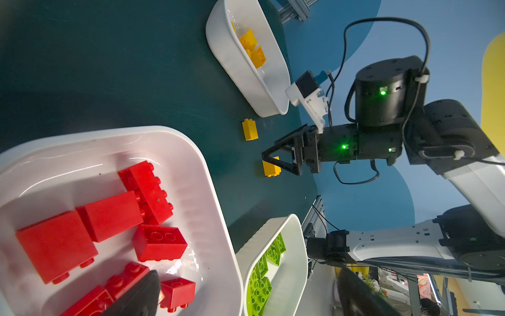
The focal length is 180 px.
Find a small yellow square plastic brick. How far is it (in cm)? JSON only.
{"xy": [248, 124], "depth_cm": 37.8}
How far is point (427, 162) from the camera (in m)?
0.24
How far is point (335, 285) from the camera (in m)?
0.86
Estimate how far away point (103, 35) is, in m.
0.19
